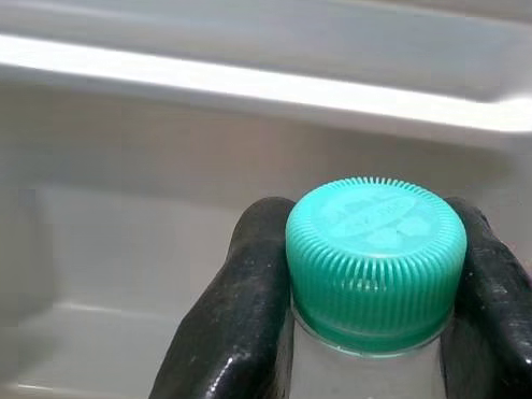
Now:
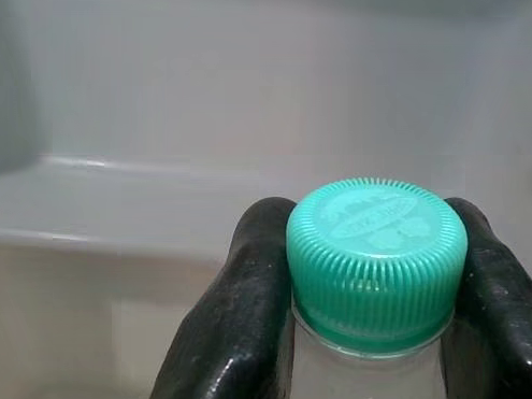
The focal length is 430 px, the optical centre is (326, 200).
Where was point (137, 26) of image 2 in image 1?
[81, 220]
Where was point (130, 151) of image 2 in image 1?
[83, 294]
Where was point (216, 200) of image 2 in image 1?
[141, 333]
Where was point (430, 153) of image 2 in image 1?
hidden
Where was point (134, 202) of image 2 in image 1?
[82, 339]
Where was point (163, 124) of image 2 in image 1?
[105, 276]
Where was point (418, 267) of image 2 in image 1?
moved
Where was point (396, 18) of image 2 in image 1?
hidden
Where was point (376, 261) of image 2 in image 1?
moved
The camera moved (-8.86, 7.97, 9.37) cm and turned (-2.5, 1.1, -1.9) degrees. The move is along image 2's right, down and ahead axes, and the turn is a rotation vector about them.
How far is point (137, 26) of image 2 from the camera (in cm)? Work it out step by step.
Same point in image 1: (81, 220)
Lens distortion: small
With the camera's turn undone = (81, 220) rotated by (2.5, -1.1, 1.9) degrees = (70, 193)
Parallax in y = 193 - 26 = 167 px
Pixels from centre = 193 - 200 = -7 px
Depth = (focal length * move down - pixels from centre * move ahead) / parallax = (430 * 7.97 - (-7) * 9.37) / 167 = (3427.1 - (-65.59)) / 167 = 3492.69 / 167 = 20.9 cm
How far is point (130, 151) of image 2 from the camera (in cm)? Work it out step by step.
Same point in image 1: (83, 294)
Lens distortion: small
With the camera's turn undone = (83, 294) rotated by (2.5, -1.1, 1.9) degrees = (71, 267)
Parallax in y = 267 - 151 = 116 px
Pixels from centre = 267 - 200 = 67 px
Depth = (focal length * move down - pixels from centre * move ahead) / parallax = (430 * 7.97 - 67 * 9.37) / 116 = (3427.1 - 627.79) / 116 = 2799.31 / 116 = 24.1 cm
